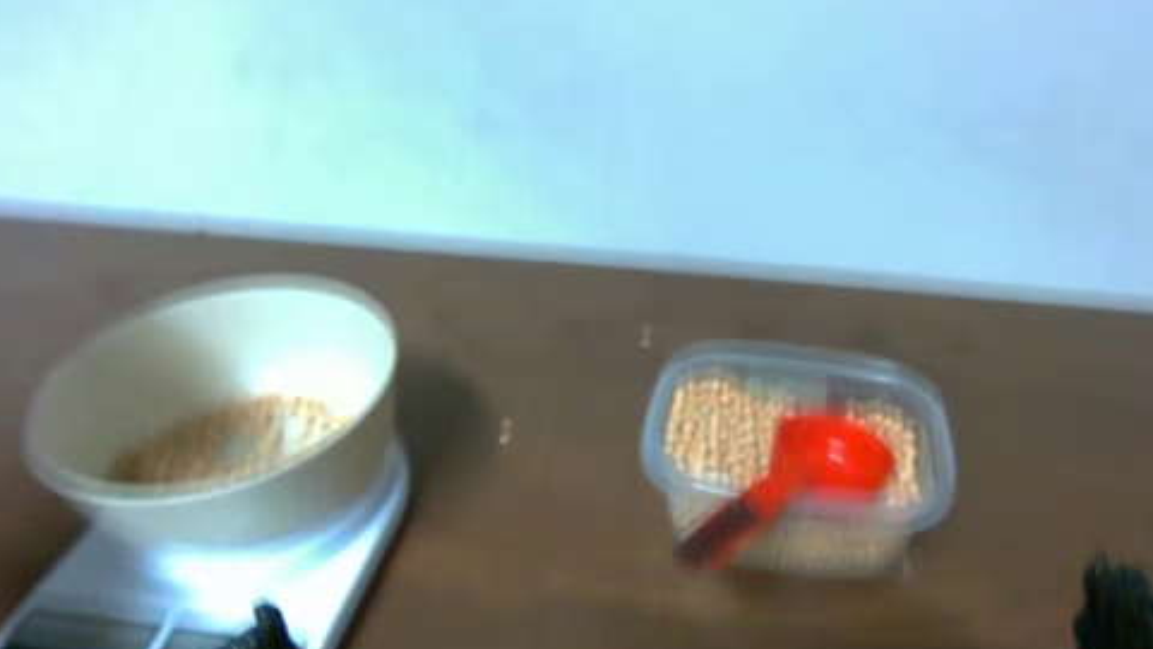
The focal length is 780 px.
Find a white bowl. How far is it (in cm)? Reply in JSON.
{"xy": [248, 337], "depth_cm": 44.8}
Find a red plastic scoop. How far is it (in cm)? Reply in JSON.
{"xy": [834, 460], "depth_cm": 41.2}
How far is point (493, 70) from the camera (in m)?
0.590
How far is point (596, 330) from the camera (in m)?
0.599
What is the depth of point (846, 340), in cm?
60.1
